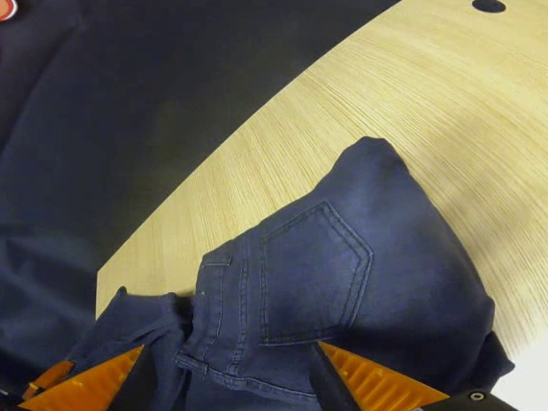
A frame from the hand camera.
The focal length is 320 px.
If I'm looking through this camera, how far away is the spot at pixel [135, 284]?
52.9 centimeters.
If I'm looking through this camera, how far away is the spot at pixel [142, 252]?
55.5 centimeters.
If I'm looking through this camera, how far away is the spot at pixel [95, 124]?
36.2 centimeters.
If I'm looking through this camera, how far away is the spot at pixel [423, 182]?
25.8 centimeters.
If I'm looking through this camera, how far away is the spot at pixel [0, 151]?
30.6 centimeters.
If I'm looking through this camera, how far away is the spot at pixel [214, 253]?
35.8 centimeters.
